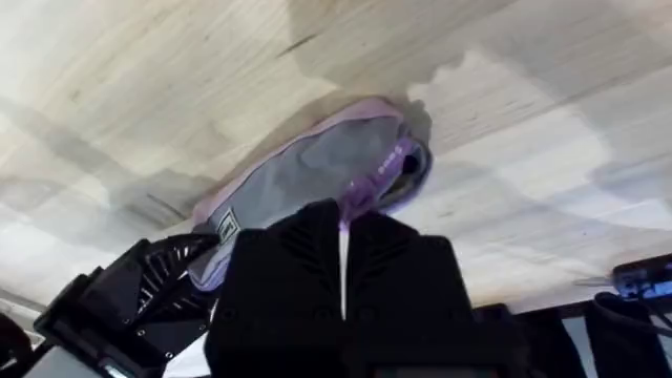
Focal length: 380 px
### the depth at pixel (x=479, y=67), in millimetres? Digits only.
256

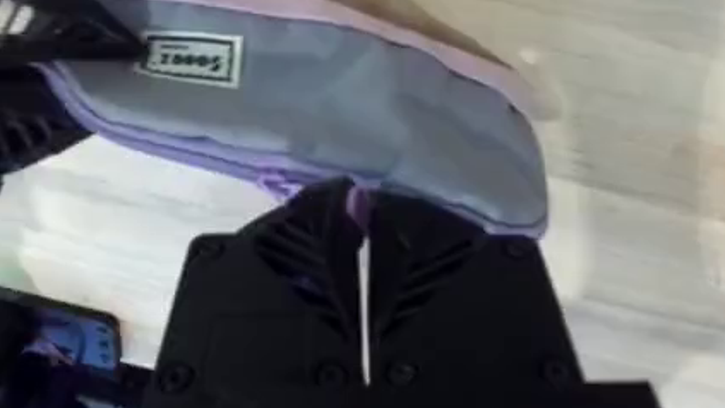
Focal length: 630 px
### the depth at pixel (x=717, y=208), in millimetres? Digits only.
343

